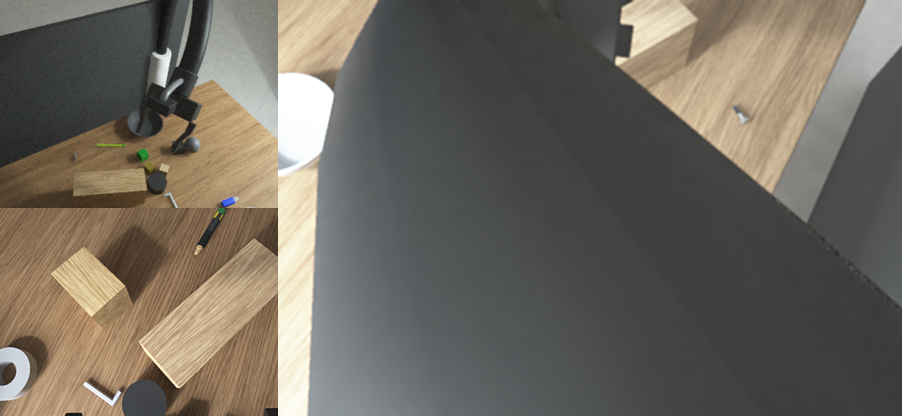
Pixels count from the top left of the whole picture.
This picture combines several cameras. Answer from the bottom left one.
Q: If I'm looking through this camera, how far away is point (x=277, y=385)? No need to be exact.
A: About 30 centimeters
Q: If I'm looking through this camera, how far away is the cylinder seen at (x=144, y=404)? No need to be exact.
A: About 28 centimeters
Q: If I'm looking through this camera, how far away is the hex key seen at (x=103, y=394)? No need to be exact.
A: About 32 centimeters
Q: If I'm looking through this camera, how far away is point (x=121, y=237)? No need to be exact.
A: About 39 centimeters
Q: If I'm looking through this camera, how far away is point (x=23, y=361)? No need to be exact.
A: About 33 centimeters
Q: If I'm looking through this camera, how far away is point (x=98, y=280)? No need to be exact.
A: About 30 centimeters
